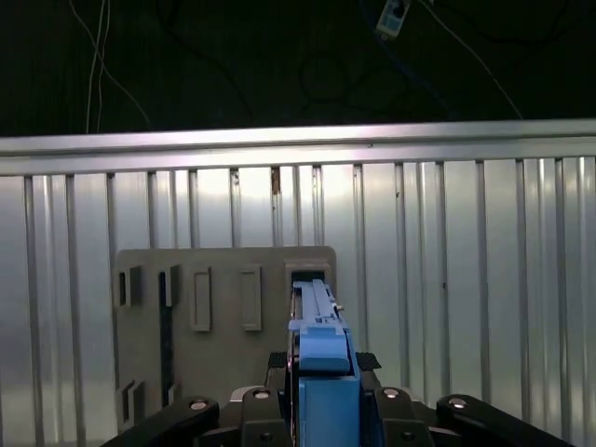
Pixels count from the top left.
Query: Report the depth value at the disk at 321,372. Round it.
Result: Along the camera's viewing axis, the disk at 321,372 is 0.13 m out.
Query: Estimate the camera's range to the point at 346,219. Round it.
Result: The z-distance from the camera to the point at 346,219 is 0.36 m.
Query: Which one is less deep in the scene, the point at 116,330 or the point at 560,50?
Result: Of the point at 116,330 and the point at 560,50, the lower depth value goes to the point at 116,330.
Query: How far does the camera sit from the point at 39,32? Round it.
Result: The scene depth at the point at 39,32 is 1.18 m.
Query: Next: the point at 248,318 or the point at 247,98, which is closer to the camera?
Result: Between the point at 248,318 and the point at 247,98, the one that comes first in depth is the point at 248,318.
